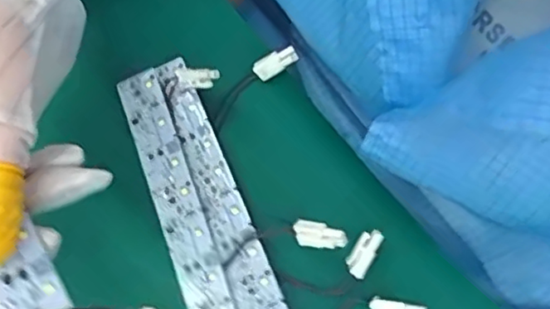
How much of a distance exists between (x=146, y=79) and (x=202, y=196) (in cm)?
7.4

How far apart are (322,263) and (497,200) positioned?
99mm

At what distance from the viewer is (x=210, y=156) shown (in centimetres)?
34.9

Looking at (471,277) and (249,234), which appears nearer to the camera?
(249,234)

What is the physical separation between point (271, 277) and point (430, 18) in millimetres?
154

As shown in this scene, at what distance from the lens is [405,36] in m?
0.27

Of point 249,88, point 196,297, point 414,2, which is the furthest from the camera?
point 249,88

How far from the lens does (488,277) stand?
0.37 metres

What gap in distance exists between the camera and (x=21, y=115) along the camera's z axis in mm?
229

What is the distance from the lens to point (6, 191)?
0.727ft

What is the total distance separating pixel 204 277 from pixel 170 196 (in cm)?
4.7

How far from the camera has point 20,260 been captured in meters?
0.23

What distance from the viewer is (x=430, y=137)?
0.28m

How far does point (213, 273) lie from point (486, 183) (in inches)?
5.61

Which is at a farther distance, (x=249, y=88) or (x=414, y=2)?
(x=249, y=88)

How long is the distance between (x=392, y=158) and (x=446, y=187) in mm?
28

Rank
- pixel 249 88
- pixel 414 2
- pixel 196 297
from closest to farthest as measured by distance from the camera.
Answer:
pixel 414 2
pixel 196 297
pixel 249 88

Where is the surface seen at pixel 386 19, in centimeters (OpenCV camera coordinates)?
(4.8, -5.8, 26.9)

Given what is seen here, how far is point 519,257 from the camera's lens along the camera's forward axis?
1.195 ft

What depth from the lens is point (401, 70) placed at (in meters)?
0.28

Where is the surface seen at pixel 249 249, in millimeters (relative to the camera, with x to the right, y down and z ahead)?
(-14, 51, 333)

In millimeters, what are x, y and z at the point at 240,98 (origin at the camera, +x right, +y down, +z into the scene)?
(-21, -33, 371)

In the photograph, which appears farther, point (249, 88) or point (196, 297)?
point (249, 88)
